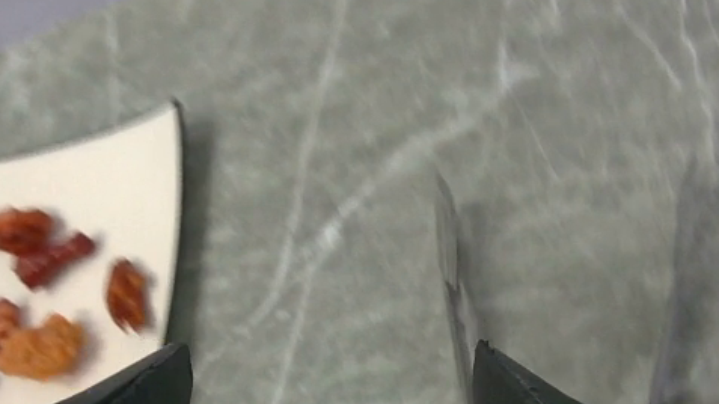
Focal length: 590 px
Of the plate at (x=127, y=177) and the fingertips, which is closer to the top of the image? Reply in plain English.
The plate at (x=127, y=177) is closer to the top edge than the fingertips.
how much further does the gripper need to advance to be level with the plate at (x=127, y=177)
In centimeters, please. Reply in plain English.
The fingertips would come level with the plate at (x=127, y=177) after a forward move of 23.8 cm.
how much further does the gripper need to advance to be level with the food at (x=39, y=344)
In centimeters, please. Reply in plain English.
The fingertips would come level with the food at (x=39, y=344) after a forward move of 12.1 cm.
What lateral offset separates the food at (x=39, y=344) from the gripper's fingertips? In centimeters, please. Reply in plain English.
The sideways correction needed to align the end effector with the food at (x=39, y=344) is 18.5 cm left.
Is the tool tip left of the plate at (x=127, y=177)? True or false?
false
